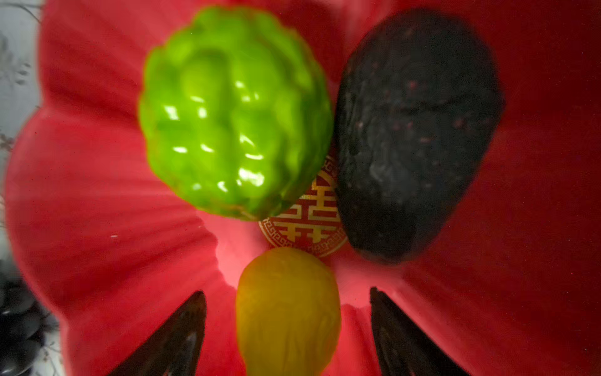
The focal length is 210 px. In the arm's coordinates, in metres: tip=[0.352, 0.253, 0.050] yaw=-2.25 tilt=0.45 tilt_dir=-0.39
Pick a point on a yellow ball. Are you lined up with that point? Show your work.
Yellow ball: at (288, 312)
Going straight down, the gripper lands at: (287, 303)
Gap right in the picture: about 0.003 m
Gap up in the picture: about 0.005 m (measured parallel to the ground, though from here the point appears below the landing spot)
Picture right, in the arm's axes = (cos(yaw), sin(yaw)) = (cos(-2.25), sin(-2.25)) = (-0.628, -0.778)
Picture up, in the arm's axes = (-sin(yaw), cos(yaw)) = (0.778, -0.628)
Move = gap right * picture right + gap up * picture up = 0.003 * (-0.628, -0.778) + 0.005 * (0.778, -0.628) = (0.002, -0.005) m
New position = tip + move = (0.352, 0.253) + (0.002, -0.005) = (0.354, 0.248) m
Distance to move = sqrt(0.002^2 + (-0.005)^2) = 0.005 m
Lined up (within 0.02 m)? 0.005 < 0.02, so yes
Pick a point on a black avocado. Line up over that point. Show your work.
Black avocado: at (416, 130)
Going straight down, the gripper lands at: (287, 303)
Gap right in the picture: about 0.043 m
Gap up in the picture: about 0.067 m
Picture right, in the arm's axes = (cos(yaw), sin(yaw)) = (cos(-2.25), sin(-2.25)) = (-0.628, -0.778)
Picture up, in the arm's axes = (-sin(yaw), cos(yaw)) = (0.778, -0.628)
Move = gap right * picture right + gap up * picture up = 0.043 * (-0.628, -0.778) + 0.067 * (0.778, -0.628) = (0.025, -0.076) m
New position = tip + move = (0.352, 0.253) + (0.025, -0.076) = (0.377, 0.177) m
Distance to move = sqrt(0.025^2 + (-0.076)^2) = 0.080 m
Lined up to begin with (within 0.02 m)? 0.080 >= 0.02, so no
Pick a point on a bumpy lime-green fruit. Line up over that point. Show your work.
Bumpy lime-green fruit: at (234, 113)
Going straight down, the gripper lands at: (287, 303)
Gap right in the picture: about -0.008 m
Gap up in the picture: about 0.069 m
Picture right, in the arm's axes = (cos(yaw), sin(yaw)) = (cos(-2.25), sin(-2.25)) = (-0.628, -0.778)
Picture up, in the arm's axes = (-sin(yaw), cos(yaw)) = (0.778, -0.628)
Move = gap right * picture right + gap up * picture up = -0.008 * (-0.628, -0.778) + 0.069 * (0.778, -0.628) = (0.059, -0.037) m
New position = tip + move = (0.352, 0.253) + (0.059, -0.037) = (0.411, 0.216) m
Distance to move = sqrt(0.059^2 + (-0.037)^2) = 0.070 m
Lined up to begin with (within 0.02 m)? 0.070 >= 0.02, so no
